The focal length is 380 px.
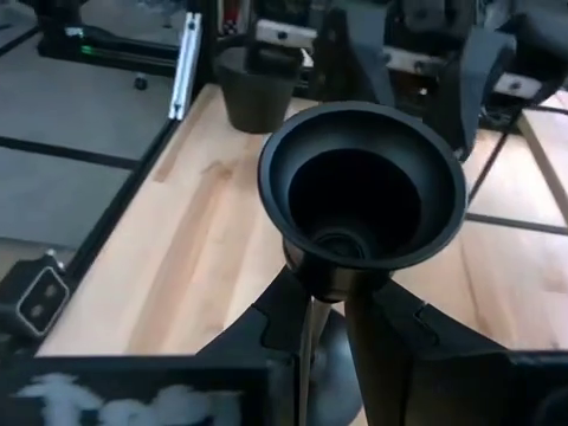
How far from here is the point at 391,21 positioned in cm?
20.1

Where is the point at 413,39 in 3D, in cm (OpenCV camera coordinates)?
(7.0, -9.4, 20.6)

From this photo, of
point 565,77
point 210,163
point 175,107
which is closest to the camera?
point 565,77

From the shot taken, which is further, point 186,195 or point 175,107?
point 175,107

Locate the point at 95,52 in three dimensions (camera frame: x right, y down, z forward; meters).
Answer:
(-0.303, -0.258, 0.629)

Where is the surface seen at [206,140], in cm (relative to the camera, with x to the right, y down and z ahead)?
(-10.3, -9.7, 52.1)

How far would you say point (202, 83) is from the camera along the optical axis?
61.0 centimetres

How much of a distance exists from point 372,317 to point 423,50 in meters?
0.182

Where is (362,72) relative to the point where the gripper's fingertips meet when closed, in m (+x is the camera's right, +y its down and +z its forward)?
(0.022, -0.083, 0.068)

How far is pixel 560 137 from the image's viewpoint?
331 mm

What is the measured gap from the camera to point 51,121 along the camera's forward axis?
1.877 m

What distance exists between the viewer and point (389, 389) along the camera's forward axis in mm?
70

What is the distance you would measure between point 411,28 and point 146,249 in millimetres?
311

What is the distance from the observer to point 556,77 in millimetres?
213

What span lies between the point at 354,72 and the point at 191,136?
38.0 cm

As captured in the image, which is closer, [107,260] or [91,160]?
[107,260]

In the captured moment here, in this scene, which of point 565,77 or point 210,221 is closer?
point 565,77

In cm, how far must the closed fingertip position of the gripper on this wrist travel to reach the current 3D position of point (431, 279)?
32.0

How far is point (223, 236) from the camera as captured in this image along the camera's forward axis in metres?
0.411

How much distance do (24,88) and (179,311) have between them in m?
2.244

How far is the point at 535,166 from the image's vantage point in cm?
54.2

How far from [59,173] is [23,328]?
1.555m

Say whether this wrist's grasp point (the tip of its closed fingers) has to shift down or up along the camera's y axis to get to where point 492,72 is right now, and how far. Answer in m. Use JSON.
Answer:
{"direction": "up", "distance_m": 0.084}

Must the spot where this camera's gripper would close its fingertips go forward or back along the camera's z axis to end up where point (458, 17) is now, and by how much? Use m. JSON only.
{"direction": "forward", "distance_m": 0.093}

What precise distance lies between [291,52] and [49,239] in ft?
4.795

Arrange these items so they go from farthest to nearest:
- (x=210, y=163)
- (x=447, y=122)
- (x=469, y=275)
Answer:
1. (x=210, y=163)
2. (x=469, y=275)
3. (x=447, y=122)

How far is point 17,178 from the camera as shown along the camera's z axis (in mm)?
1606
